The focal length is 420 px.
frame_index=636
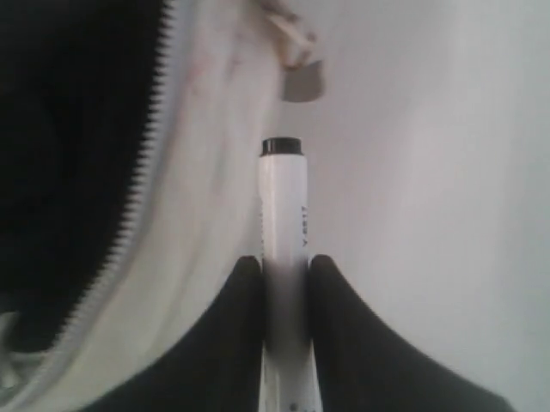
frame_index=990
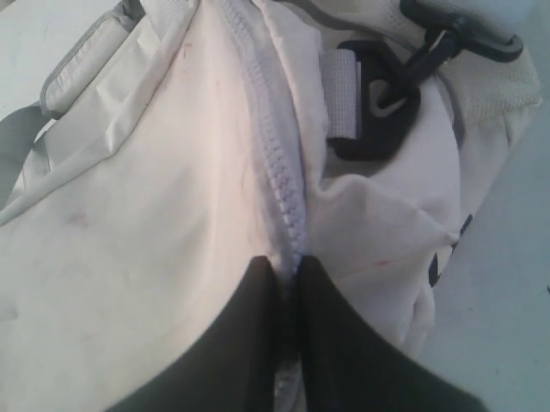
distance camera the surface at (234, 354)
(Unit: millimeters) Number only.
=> 73
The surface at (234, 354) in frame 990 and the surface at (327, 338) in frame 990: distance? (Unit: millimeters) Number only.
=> 17
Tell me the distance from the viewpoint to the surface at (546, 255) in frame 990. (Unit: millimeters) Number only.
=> 220
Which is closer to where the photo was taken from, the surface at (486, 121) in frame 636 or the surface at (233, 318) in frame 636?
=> surface at (233, 318) in frame 636
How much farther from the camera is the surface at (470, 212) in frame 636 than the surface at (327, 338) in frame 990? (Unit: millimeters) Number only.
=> 161
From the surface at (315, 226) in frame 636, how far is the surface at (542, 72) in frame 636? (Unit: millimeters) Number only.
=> 154
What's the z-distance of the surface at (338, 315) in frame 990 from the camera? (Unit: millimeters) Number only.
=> 85
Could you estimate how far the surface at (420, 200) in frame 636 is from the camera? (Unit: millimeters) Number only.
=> 247
